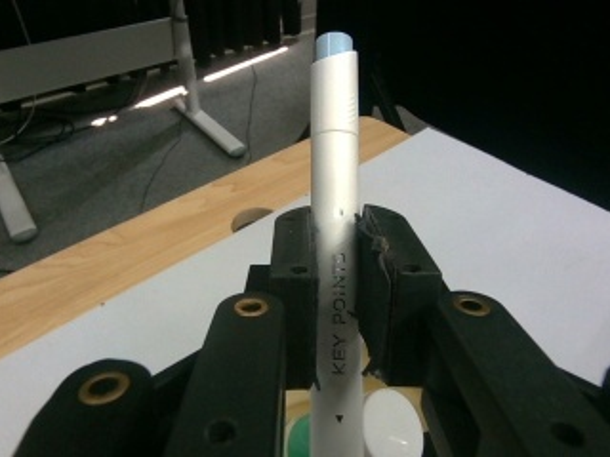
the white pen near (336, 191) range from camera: 0.088 m
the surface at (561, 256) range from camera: 0.352 m
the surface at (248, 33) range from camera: 2.245 m
